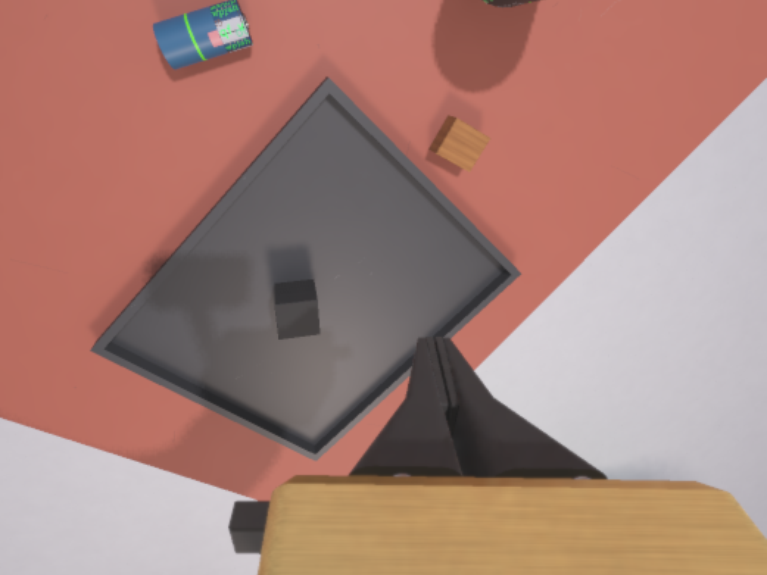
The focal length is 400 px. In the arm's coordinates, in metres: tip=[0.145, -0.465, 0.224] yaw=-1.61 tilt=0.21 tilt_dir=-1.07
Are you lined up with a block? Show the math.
Block: at (460, 143)
Where the gripper would land: (345, 191)
Error right in the image ≈ 0.082 m
Error up in the image ≈ 0.037 m
Image right, in the arm's axes = (cos(yaw), sin(yaw)) = (cos(-1.61), sin(-1.61)) = (-0.039, -0.999)
Image up, in the arm's axes = (-sin(yaw), cos(yaw)) = (0.999, -0.039)
Move = error right · image right + error up · image up = 0.082 · (-0.039, -0.999) + 0.037 · (0.999, -0.039) = (0.034, -0.083) m
New position = tip + move = (0.145, -0.465) + (0.034, -0.083) = (0.179, -0.548) m
Length of the move = √(0.034² + (-0.083)²) = 0.090 m
Lined up (within 0.02 m)? 0.090 ≥ 0.02, so no
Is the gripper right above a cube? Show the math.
Cube: at (296, 309)
Where the gripper would land: (345, 191)
Error right in the image ≈ -0.041 m
Error up in the image ≈ -0.081 m
Image right, in the arm's axes = (cos(yaw), sin(yaw)) = (cos(-1.61), sin(-1.61)) = (-0.039, -0.999)
Image up, in the arm's axes = (-sin(yaw), cos(yaw)) = (0.999, -0.039)
Move = error right · image right + error up · image up = -0.041 · (-0.039, -0.999) + (-0.081) · (0.999, -0.039) = (-0.079, 0.044) m
New position = tip + move = (0.145, -0.465) + (-0.079, 0.044) = (0.066, -0.421) m
Length of the move = √((-0.079)² + 0.044²) = 0.090 m
Lined up (within 0.02 m)? 0.090 ≥ 0.02, so no
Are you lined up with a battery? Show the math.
Battery: at (203, 34)
Where the gripper would land: (345, 191)
Error right in the image ≈ -0.086 m
Error up in the image ≈ 0.103 m
Image right, in the arm's axes = (cos(yaw), sin(yaw)) = (cos(-1.61), sin(-1.61)) = (-0.039, -0.999)
Image up, in the arm's axes = (-sin(yaw), cos(yaw)) = (0.999, -0.039)
Move = error right · image right + error up · image up = -0.086 · (-0.039, -0.999) + 0.103 · (0.999, -0.039) = (0.106, 0.082) m
New position = tip + move = (0.145, -0.465) + (0.106, 0.082) = (0.251, -0.383) m
Length of the move = √(0.106² + 0.082²) = 0.134 m
Lined up (within 0.02 m)? 0.134 ≥ 0.02, so no
